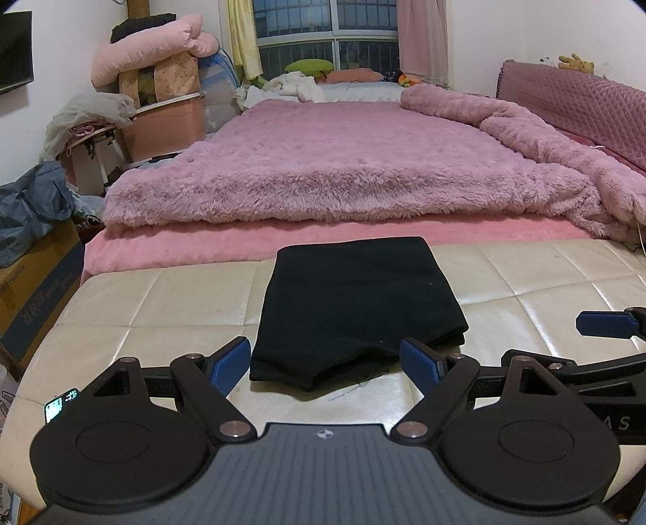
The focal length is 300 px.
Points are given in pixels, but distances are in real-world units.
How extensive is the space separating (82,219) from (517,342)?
1728mm

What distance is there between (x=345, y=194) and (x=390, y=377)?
1.163ft

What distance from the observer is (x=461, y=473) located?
4.3 cm

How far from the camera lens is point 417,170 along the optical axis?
0.549m

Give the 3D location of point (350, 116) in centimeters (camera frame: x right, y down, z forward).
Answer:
(13.5, -77.4, 136.4)

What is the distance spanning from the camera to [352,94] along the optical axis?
196.7 centimetres

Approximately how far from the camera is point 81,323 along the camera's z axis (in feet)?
1.321

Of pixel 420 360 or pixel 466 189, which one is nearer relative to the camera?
pixel 420 360

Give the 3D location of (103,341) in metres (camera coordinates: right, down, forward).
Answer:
(-0.349, 0.112, 0.371)

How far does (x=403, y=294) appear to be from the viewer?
0.366m

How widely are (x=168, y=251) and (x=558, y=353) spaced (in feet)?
2.227

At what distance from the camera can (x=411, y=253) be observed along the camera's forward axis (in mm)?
432

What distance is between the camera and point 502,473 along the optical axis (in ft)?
0.132

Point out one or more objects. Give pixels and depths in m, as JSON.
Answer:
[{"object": "cream quilted worktop", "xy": [162, 299], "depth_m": 0.446}, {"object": "pants", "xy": [355, 307], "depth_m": 0.356}]

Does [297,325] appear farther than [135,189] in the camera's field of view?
No

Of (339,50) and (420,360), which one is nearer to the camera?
(420,360)

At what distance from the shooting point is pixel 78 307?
1.430ft

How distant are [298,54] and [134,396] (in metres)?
3.165
